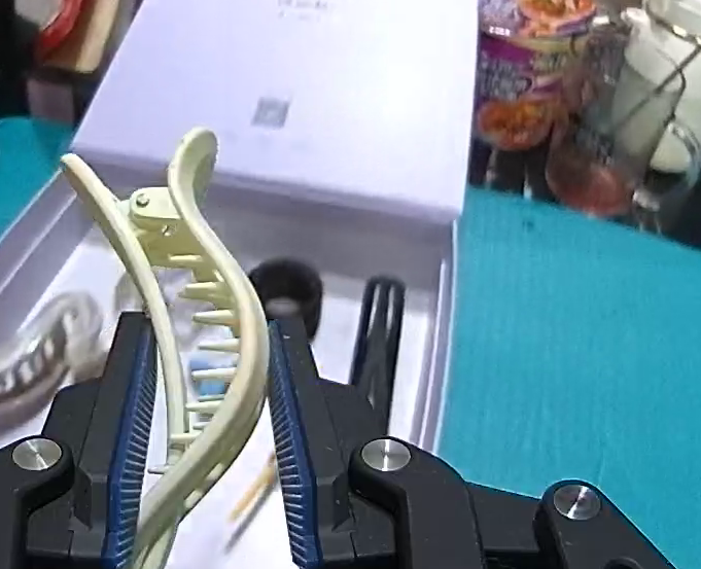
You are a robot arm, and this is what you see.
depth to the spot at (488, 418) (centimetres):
30.9
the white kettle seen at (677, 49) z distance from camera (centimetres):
39.7
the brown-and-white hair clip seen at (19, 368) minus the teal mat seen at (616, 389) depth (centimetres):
-6.1
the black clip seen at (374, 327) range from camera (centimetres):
30.3
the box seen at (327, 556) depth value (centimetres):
7.2
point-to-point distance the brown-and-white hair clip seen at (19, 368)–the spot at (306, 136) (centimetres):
19.0
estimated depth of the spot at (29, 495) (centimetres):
6.9
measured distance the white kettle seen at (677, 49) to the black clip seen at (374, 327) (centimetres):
30.7
